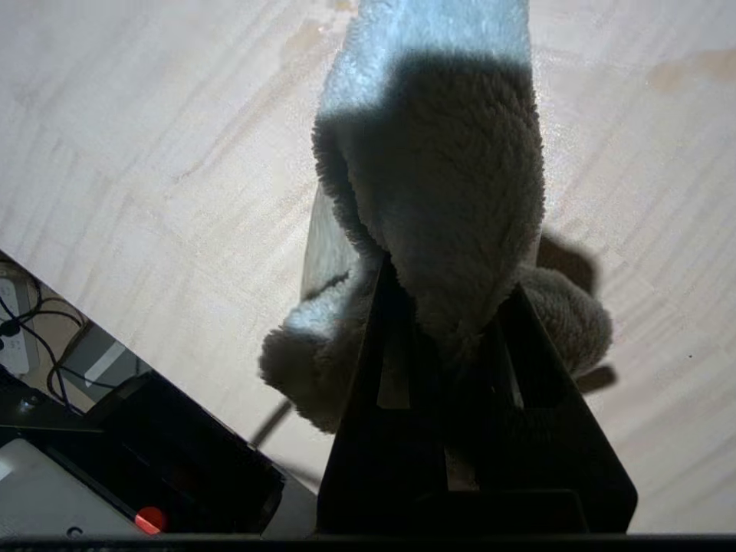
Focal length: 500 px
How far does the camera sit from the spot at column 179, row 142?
roughly 0.242 metres
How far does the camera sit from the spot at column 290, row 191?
roughly 0.239 metres
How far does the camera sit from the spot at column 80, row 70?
roughly 0.241 metres
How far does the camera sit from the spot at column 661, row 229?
roughly 0.218 metres
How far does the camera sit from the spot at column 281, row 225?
roughly 0.244 metres
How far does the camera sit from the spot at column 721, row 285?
roughly 0.219 metres
